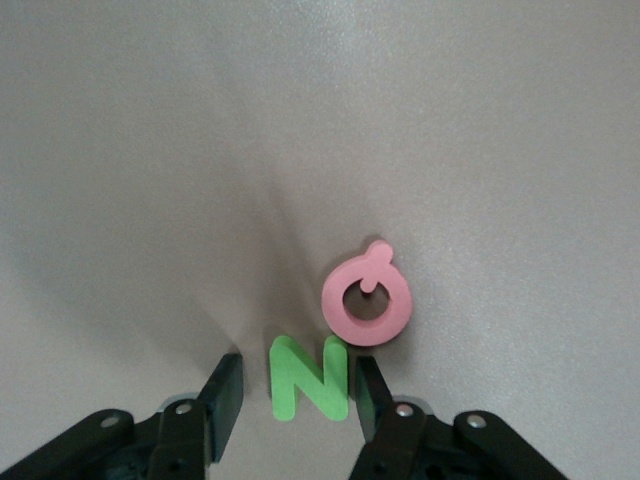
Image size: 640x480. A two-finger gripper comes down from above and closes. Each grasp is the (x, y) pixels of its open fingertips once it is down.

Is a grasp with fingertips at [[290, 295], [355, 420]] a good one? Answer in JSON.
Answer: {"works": false, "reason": "slips"}

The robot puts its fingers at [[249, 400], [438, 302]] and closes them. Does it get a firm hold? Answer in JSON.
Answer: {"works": true}

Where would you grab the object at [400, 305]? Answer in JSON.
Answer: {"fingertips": [[329, 223], [341, 437]]}

